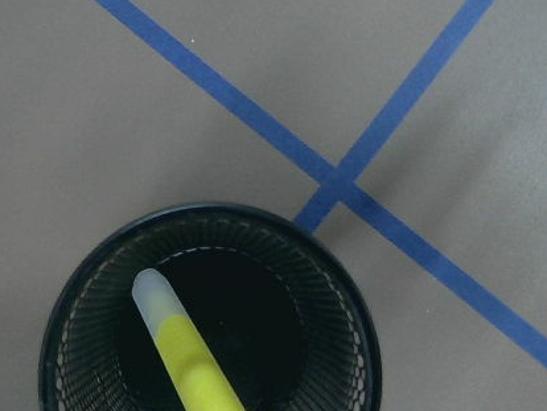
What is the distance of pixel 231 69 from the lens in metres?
0.270

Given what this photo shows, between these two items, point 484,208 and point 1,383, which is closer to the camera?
point 1,383

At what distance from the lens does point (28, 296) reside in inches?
9.75

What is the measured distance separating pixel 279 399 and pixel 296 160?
9.9cm

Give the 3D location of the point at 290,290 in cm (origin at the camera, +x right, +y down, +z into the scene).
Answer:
(0.7, 3.4, 25.0)

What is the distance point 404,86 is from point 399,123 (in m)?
0.017

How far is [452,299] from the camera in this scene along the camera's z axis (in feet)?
0.873

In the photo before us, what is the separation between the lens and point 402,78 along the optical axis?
0.277 meters

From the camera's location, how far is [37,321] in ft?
0.809

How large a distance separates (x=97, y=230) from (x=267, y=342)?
3.34 inches

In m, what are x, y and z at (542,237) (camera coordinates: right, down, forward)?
(0.115, 0.013, 0.274)

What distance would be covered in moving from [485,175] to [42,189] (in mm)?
191

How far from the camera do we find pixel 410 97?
10.89 inches

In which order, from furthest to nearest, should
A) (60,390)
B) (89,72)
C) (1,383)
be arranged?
(89,72) → (1,383) → (60,390)

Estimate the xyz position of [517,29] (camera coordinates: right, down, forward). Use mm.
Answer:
(111, -80, 286)

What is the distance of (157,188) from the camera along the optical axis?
0.260m

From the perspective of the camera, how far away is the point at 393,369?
26.0cm

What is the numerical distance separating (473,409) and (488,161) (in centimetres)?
10.4

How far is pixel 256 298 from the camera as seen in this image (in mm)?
254

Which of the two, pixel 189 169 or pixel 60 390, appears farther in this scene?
pixel 189 169

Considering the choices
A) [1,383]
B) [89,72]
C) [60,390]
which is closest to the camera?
[60,390]

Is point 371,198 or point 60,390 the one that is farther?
point 371,198

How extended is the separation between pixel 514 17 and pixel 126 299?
0.702ft
